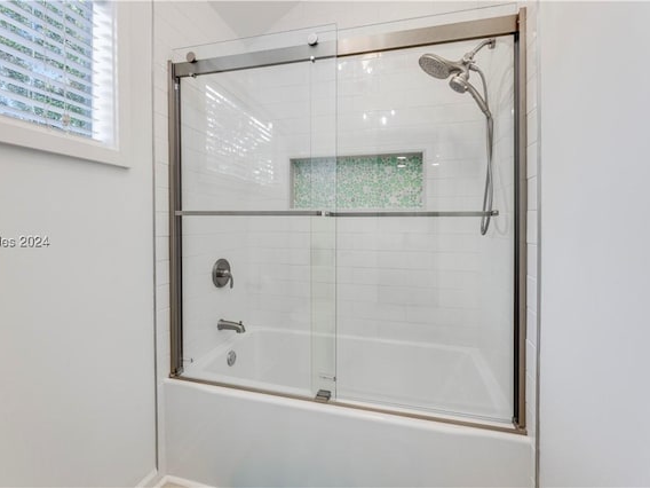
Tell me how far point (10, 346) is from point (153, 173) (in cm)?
83

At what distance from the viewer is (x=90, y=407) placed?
1168mm

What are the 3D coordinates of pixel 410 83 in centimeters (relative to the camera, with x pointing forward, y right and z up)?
(178, 49, 92)

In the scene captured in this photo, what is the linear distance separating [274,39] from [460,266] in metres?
1.55

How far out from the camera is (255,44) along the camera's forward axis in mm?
1585

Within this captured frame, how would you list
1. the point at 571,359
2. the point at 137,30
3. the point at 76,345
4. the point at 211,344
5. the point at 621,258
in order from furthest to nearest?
1. the point at 211,344
2. the point at 137,30
3. the point at 76,345
4. the point at 571,359
5. the point at 621,258

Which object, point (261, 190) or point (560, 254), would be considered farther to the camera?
point (261, 190)

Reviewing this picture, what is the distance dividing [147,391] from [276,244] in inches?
36.5

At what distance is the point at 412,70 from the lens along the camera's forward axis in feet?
5.62

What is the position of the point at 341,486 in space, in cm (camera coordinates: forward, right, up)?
(127, 7, -99)

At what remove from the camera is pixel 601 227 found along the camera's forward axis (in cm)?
70

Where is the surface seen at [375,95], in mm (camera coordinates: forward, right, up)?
(1845, 302, 879)

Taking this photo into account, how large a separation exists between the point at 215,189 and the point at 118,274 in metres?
0.66

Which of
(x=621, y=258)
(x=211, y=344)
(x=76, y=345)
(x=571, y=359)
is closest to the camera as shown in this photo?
(x=621, y=258)

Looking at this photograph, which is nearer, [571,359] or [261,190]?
[571,359]

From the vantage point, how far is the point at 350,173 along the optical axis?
199 cm

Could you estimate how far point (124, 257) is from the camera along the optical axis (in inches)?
51.3

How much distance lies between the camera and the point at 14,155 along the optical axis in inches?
36.1

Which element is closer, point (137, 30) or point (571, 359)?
point (571, 359)

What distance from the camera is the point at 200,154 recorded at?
1699mm

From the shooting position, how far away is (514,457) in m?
1.13

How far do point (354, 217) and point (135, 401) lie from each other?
1.46 metres

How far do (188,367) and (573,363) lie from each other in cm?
157
